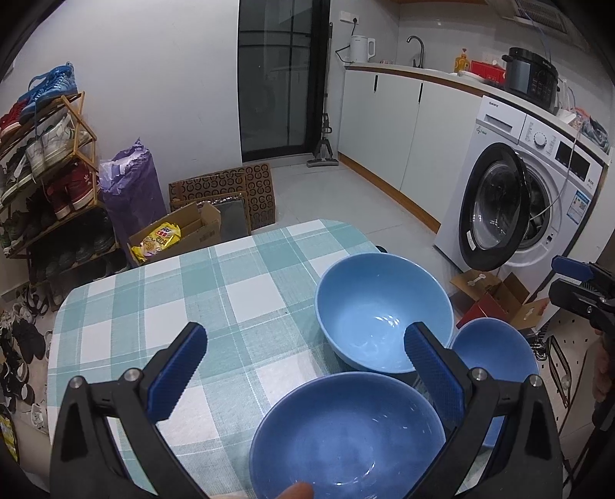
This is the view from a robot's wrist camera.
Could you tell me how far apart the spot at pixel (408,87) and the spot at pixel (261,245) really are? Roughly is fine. 130 centimeters.
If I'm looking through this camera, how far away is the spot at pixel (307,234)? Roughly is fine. 47 centimeters.
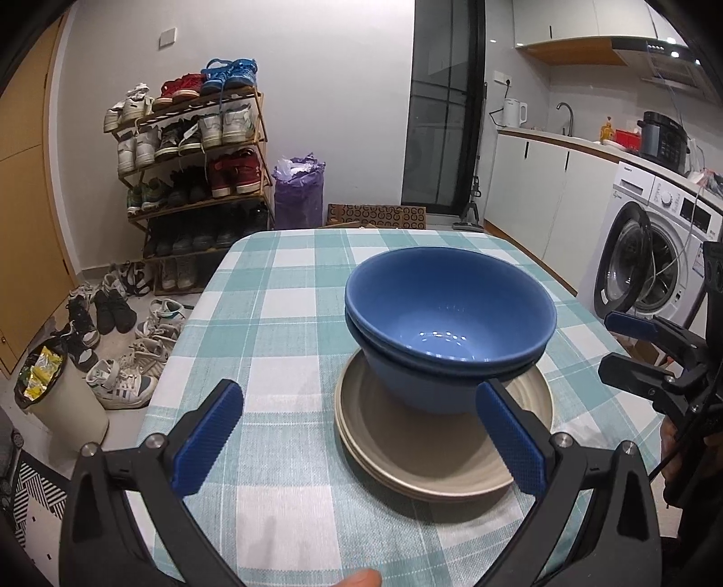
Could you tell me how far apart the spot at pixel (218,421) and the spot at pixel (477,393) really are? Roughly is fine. 10 centimeters.
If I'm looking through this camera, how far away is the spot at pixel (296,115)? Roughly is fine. 101 centimeters.
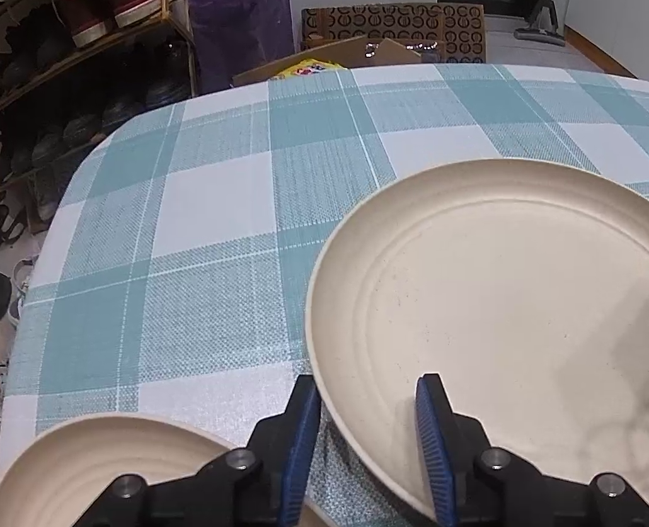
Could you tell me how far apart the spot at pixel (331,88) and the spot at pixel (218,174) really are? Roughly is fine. 13 centimeters.
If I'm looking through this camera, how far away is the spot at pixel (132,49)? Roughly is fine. 76 centimeters.
